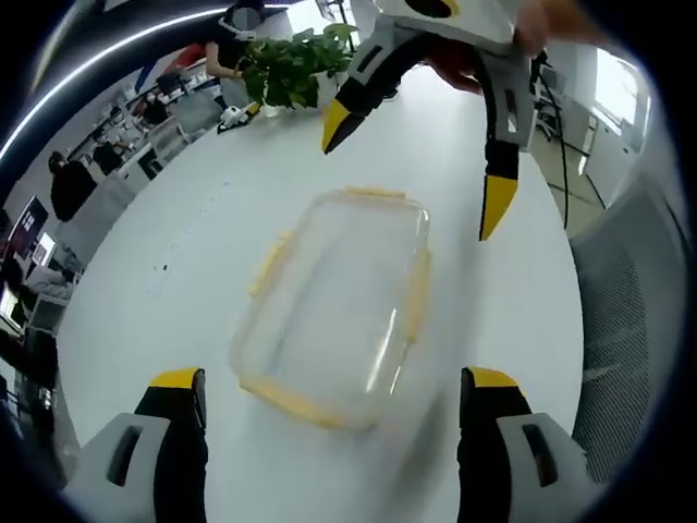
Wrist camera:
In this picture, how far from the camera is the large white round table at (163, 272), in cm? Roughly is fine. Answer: Approximately 30 centimetres.
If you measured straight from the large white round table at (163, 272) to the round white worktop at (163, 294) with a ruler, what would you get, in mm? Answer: The distance is about 50 millimetres.
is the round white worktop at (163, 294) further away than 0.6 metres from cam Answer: No
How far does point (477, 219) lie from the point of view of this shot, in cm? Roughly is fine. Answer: That's 25 centimetres.
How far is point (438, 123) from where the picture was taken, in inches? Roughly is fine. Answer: I'd say 16 inches.
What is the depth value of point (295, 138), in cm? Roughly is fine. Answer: Point (295, 138) sits about 47 centimetres away.
